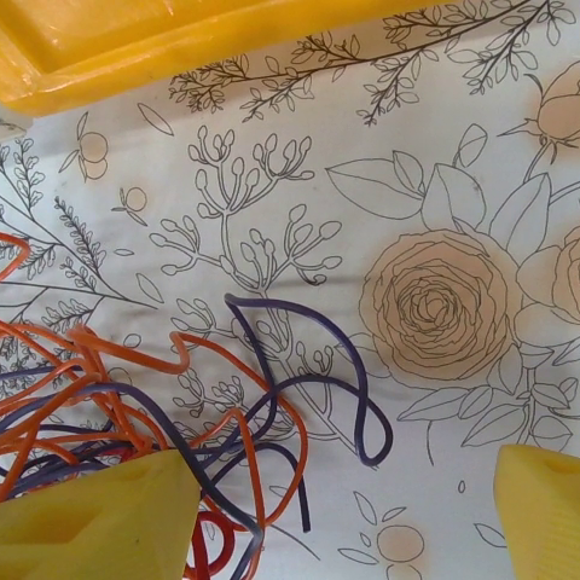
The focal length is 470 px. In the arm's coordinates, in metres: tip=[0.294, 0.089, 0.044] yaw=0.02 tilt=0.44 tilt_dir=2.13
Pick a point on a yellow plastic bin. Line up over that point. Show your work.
Yellow plastic bin: at (45, 57)
Going straight down, the gripper lands at: (374, 416)
Offset right in the image ≈ -0.059 m
Offset up in the image ≈ 0.084 m
Image right, in the arm's axes = (cos(yaw), sin(yaw)) = (cos(0.02), sin(0.02)) = (1.000, 0.020)
Image up, in the arm's axes = (-sin(yaw), cos(yaw)) = (-0.020, 1.000)
Move = offset right × image right + offset up × image up = -0.059 × (1.000, 0.020) + 0.084 × (-0.020, 1.000) = (-0.061, 0.083) m
Target = tip + move = (0.294, 0.089) + (-0.061, 0.083) = (0.233, 0.172) m
Length of the move = √((-0.061)² + 0.083²) = 0.103 m
Lined up before moving (within 0.02 m)? 0.103 ≥ 0.02, so no
